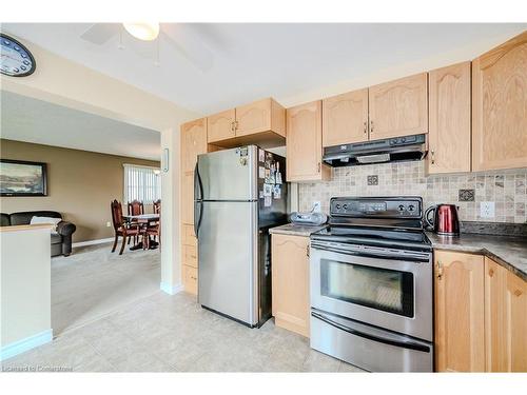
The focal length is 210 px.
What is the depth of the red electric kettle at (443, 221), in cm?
158.9
